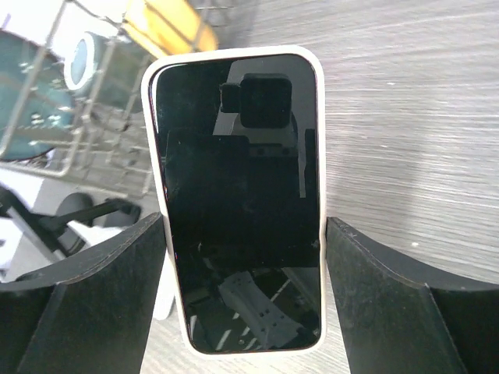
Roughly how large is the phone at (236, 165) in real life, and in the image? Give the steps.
True size ≈ 14.2 cm
Edge pixels: (231, 50), (246, 352)
Size in pixels = √((246 - 231)² + (352 - 50)²) = 302 px
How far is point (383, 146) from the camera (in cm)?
27.7
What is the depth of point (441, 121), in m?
0.257
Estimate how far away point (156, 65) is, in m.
0.120
